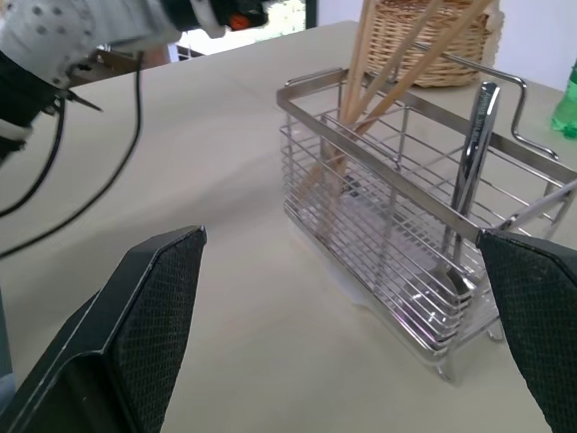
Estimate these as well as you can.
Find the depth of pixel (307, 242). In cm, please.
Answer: Estimated at 37.9 cm.
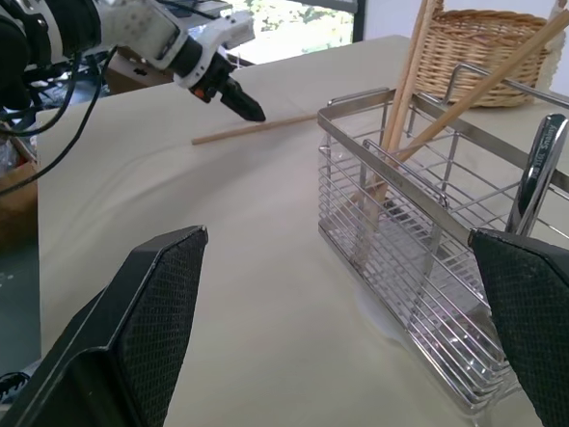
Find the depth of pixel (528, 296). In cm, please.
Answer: Estimated at 7.7 cm.
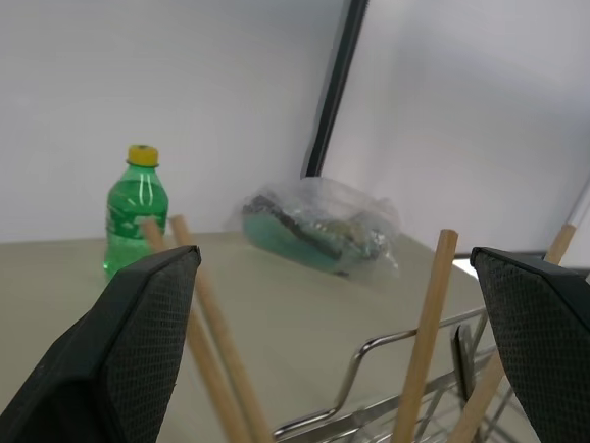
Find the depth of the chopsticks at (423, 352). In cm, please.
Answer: Estimated at 17.0 cm.
